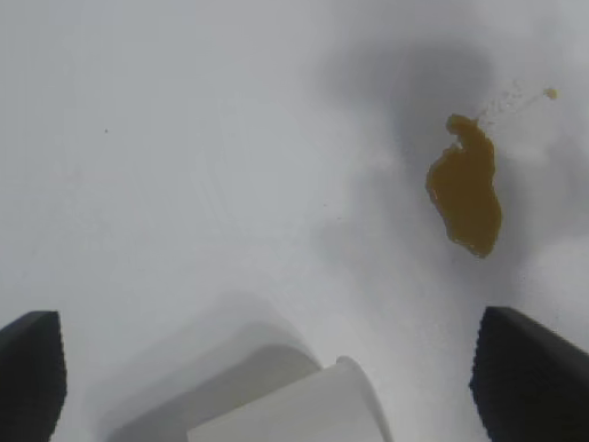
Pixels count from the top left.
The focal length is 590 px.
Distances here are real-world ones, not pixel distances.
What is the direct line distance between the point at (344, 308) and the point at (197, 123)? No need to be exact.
approximately 122 millimetres
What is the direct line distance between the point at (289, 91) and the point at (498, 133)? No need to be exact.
approximately 136 millimetres
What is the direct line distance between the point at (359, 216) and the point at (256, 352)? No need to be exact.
approximately 89 millimetres
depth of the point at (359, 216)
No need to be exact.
approximately 318 millimetres
